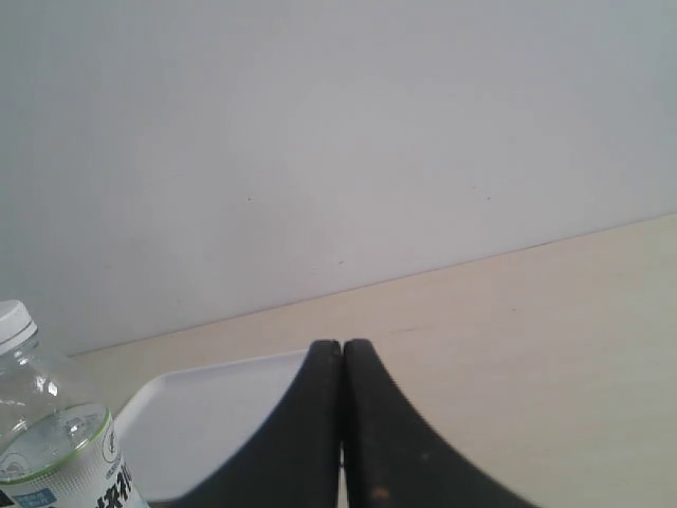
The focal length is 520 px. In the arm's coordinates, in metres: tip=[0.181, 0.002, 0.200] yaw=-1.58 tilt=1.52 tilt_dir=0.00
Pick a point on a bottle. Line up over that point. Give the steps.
Bottle: pixel (76, 466)
Spot straight below the gripper: below the image
Offset right in the image ≈ -0.177 m
Offset up in the image ≈ 0.115 m
Image right, in the arm's axes = (cos(yaw), sin(yaw)) = (cos(-1.58), sin(-1.58)) = (-0.009, -1.000)
Image up, in the arm's axes = (-sin(yaw), cos(yaw)) = (1.000, -0.009)
Move = offset right * image right + offset up * image up = -0.177 * (-0.009, -1.000) + 0.115 * (1.000, -0.009) = (0.117, 0.176) m
New position = tip + move = (0.181, 0.002) + (0.117, 0.176) = (0.298, 0.178) m
Length of the move = sqrt(0.117^2 + 0.176^2) = 0.211 m
Lined up to begin with (within 0.02 m)? 0.211 >= 0.02, so no
